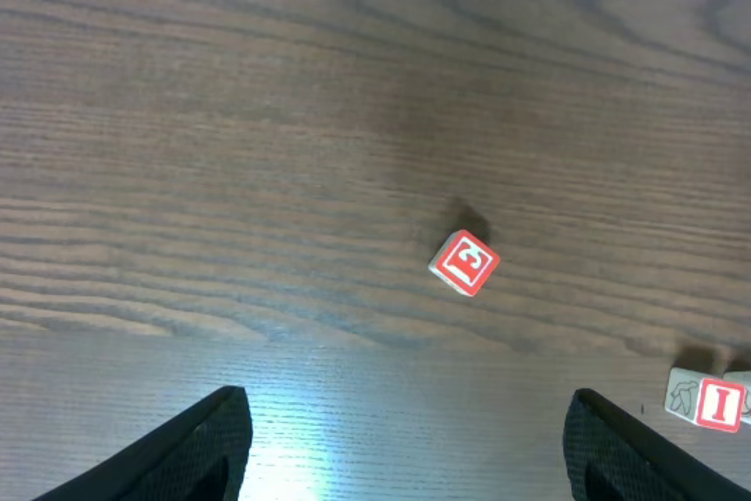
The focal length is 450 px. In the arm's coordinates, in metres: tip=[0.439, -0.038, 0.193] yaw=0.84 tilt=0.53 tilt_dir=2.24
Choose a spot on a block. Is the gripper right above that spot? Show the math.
Block: at (463, 263)
Going straight down, the gripper lands at: (371, 323)
Offset right in the picture ≈ 0.054 m
Offset up in the picture ≈ 0.039 m
Picture right, in the arm's axes = (cos(yaw), sin(yaw)) = (cos(0.84), sin(0.84)) = (0.667, 0.745)
Picture up, in the arm's axes = (-sin(yaw), cos(yaw)) = (-0.745, 0.667)
Move = offset right × picture right + offset up × picture up = 0.054 × (0.667, 0.745) + 0.039 × (-0.745, 0.667) = (0.007, 0.066) m
Goal = tip + move = (0.439, -0.038) + (0.007, 0.066) = (0.446, 0.028) m
Distance to move = √(0.007² + 0.066²) = 0.066 m
Lined up (within 0.02 m)? 0.066 ≥ 0.02, so no
